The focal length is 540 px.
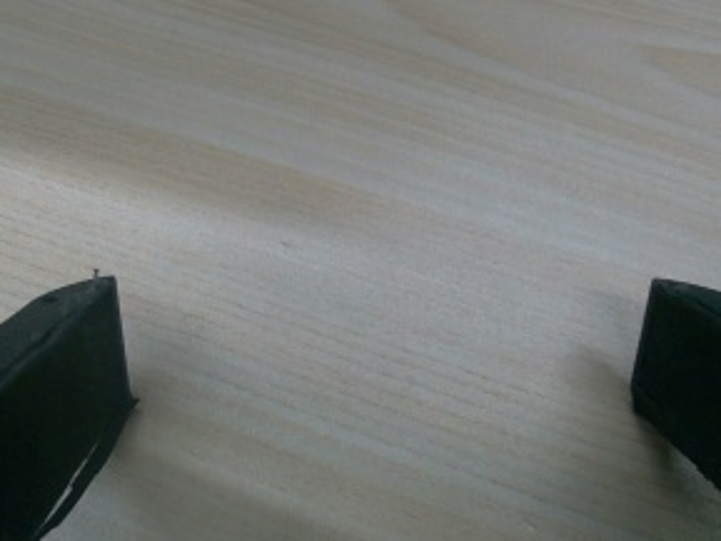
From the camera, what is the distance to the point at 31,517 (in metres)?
0.062

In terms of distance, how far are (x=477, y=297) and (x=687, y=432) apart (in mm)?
41

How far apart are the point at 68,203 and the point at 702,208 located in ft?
0.452

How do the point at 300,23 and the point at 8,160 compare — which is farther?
the point at 300,23

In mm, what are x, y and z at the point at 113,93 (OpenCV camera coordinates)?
(-60, -43, 128)

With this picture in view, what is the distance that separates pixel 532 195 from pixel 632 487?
6.0cm

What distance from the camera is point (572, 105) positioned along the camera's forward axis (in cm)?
13.3

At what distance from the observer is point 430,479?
3.68 inches

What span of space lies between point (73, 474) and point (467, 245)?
0.267 ft

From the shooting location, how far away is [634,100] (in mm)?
134

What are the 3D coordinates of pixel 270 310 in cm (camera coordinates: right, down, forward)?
(-1.8, 0.8, 10.6)

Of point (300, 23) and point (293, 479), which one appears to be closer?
point (293, 479)

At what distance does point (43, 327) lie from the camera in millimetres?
65

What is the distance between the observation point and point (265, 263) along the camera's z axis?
0.361 ft

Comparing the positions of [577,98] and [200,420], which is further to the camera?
[577,98]

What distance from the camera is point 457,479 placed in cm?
9.4

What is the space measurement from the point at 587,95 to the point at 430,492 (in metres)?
0.100

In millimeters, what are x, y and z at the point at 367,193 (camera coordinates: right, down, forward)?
(1, -17, 118)

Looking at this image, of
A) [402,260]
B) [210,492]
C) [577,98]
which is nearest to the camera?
[210,492]

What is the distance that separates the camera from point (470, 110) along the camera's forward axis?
130 mm

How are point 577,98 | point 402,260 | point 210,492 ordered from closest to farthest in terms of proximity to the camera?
point 210,492 → point 402,260 → point 577,98

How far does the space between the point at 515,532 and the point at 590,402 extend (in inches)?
1.06

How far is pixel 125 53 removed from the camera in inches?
5.30
